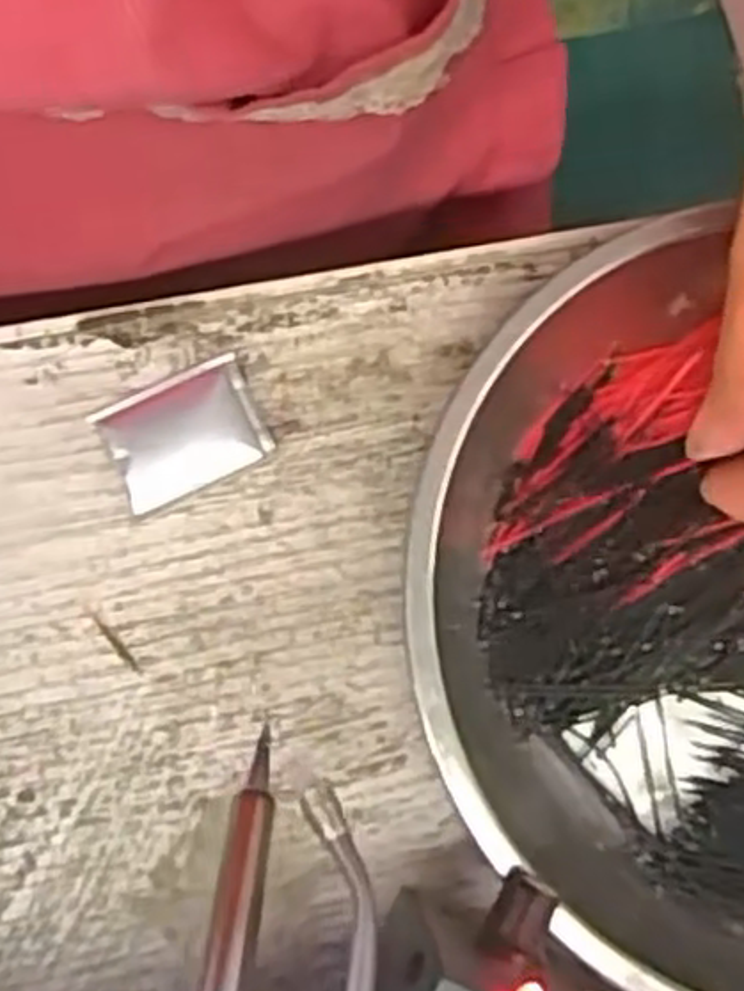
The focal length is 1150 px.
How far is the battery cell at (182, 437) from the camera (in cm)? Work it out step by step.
Edges: (114, 468), (253, 404)
Physical size: about 3.9 cm
Size in pixels = sqrt((253 - 114)^2 + (468 - 404)^2) = 153 px
Depth = focal length * physical size / size in pixels = 1150 * 3.9 / 153 = 29.3 cm
